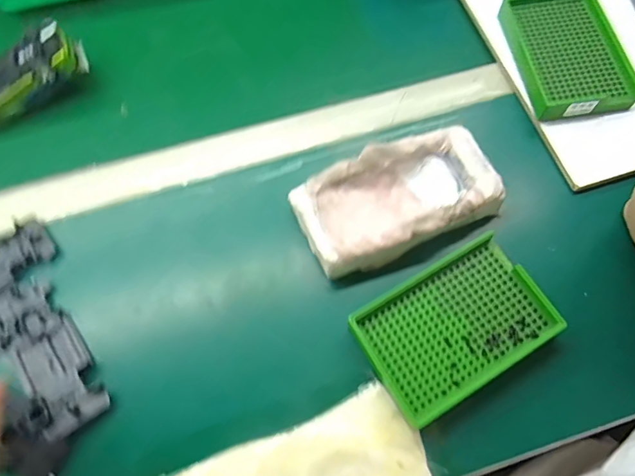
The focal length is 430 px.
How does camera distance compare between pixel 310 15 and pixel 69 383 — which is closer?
pixel 69 383

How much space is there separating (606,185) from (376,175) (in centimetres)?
20.5

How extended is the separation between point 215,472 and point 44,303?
19.7 centimetres

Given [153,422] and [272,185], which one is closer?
[153,422]

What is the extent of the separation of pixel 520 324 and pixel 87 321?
0.347 m

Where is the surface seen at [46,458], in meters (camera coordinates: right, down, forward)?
(-0.194, 0.159, 0.327)

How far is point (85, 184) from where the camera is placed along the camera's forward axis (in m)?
0.419

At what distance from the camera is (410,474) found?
0.304 m

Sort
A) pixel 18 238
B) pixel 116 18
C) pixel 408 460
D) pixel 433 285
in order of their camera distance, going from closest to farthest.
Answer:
pixel 408 460 < pixel 433 285 < pixel 18 238 < pixel 116 18

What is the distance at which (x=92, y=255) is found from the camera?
39.3 cm

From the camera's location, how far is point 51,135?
1.849ft

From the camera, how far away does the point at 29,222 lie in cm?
40.2

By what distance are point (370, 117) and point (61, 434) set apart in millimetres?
375

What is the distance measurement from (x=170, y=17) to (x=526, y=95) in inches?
17.04

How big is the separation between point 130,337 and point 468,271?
0.280m

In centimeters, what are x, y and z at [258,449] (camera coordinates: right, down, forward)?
(-4.2, 15.5, 32.1)

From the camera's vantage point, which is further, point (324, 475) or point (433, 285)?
point (433, 285)

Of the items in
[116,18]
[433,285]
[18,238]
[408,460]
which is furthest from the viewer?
[116,18]

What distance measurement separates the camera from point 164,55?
578mm

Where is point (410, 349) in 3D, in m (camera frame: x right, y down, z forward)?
(0.072, 0.085, 0.326)

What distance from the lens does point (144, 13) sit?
1.788 feet

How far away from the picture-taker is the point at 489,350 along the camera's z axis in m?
0.319

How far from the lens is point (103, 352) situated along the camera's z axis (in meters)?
0.358
